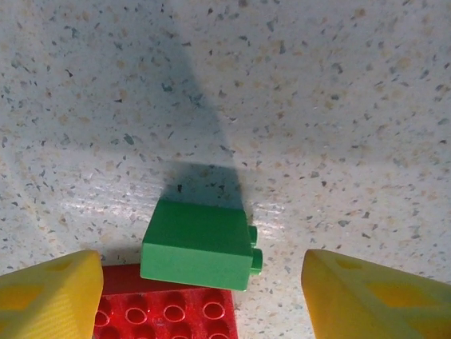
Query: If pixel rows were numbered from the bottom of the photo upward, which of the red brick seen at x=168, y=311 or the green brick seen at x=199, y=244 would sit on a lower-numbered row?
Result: the red brick
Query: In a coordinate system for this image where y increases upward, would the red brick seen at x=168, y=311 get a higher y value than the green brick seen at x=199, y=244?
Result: no
